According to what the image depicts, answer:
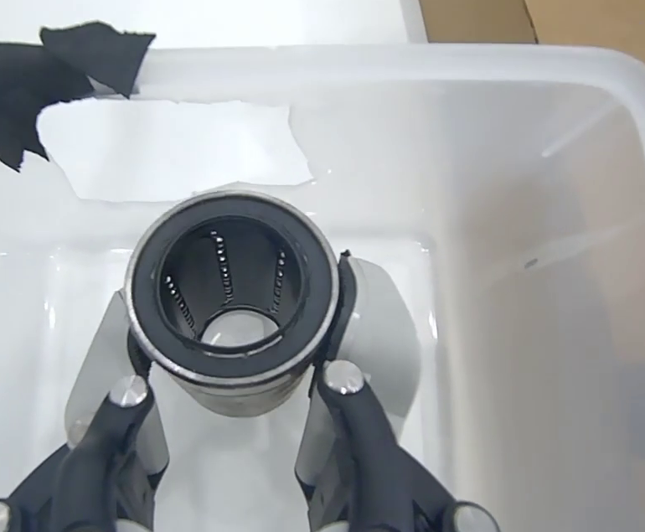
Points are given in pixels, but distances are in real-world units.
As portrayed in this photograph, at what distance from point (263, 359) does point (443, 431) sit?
4.16 inches

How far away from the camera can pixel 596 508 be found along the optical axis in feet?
0.32

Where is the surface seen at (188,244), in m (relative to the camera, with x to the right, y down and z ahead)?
(-0.037, -0.006, 0.106)

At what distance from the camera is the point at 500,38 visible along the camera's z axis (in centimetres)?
14.8

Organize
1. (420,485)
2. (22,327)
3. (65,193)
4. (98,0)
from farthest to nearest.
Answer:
(98,0) > (22,327) > (65,193) > (420,485)

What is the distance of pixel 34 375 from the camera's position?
0.15 meters

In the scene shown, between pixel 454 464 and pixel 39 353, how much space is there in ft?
0.58

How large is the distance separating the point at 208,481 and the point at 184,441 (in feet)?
0.06

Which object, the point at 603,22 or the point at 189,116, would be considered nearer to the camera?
the point at 189,116

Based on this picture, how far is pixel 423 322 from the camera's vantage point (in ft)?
0.57

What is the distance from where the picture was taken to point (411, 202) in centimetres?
15.3

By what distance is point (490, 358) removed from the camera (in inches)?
5.82

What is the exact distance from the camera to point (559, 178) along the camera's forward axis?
114 mm

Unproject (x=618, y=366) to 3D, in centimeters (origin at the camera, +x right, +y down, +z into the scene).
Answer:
(6.6, 2.2, 9.6)

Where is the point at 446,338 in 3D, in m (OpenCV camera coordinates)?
(0.050, 0.030, 0.172)

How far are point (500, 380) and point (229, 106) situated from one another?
12.1cm

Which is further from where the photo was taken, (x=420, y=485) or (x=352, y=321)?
(x=352, y=321)

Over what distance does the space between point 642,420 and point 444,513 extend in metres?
0.05

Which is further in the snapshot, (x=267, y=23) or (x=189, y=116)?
(x=267, y=23)

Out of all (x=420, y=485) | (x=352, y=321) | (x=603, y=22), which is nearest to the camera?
(x=420, y=485)

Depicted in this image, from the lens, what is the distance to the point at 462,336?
166 mm

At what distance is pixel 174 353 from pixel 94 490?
0.114ft

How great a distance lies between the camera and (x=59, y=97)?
81 millimetres
